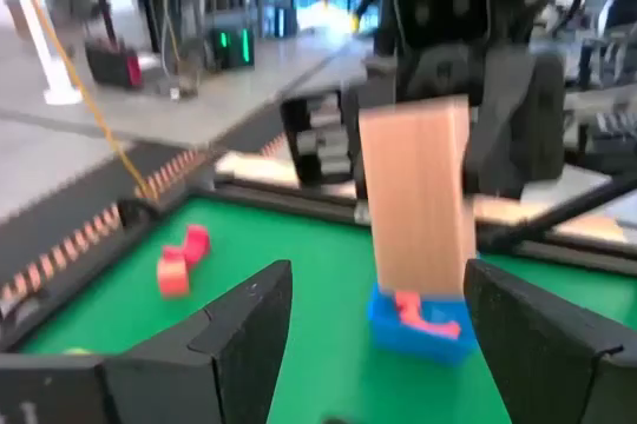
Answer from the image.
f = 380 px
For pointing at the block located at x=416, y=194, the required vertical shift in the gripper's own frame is up.
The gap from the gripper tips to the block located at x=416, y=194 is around 0.03m.
